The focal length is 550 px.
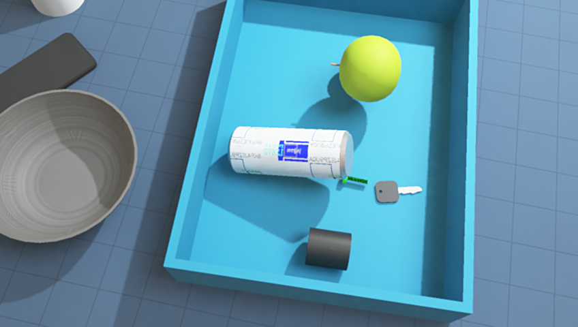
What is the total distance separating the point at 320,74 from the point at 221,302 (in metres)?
0.31

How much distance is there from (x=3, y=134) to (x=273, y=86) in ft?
1.05

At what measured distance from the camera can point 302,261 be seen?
608 mm

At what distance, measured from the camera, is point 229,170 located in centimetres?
64.9

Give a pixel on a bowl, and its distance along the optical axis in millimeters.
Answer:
(63, 164), 649 millimeters

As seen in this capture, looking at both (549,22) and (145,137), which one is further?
(549,22)

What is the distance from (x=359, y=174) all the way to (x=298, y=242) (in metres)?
0.11

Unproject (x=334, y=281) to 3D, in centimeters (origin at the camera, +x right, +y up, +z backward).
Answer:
(5.0, -12.9, -60.0)

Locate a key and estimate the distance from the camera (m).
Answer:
(392,191), 0.638 m

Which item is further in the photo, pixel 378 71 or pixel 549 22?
pixel 549 22

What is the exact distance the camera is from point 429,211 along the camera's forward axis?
0.63 m

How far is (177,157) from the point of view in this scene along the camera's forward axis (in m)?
0.66

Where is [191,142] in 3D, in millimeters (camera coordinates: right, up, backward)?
(-119, 26, -667)

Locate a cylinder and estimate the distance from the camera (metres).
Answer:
[328,248], 0.573 metres

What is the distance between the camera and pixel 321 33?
0.73 meters

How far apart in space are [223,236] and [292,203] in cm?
8.8

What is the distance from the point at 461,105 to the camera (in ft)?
2.08

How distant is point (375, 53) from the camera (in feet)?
1.94

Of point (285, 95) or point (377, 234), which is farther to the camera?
point (285, 95)

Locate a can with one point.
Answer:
(292, 152)

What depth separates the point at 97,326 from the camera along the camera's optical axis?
581 millimetres
